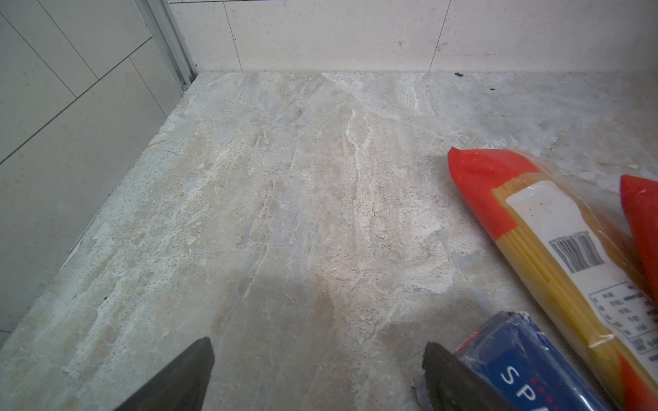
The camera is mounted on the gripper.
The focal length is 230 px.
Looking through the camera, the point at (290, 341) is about 0.15 metres away.
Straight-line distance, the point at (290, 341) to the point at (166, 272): 0.11 metres.
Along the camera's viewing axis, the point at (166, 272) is 0.18 metres out.
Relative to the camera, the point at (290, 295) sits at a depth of 0.17 metres.
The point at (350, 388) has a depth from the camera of 0.14 metres.
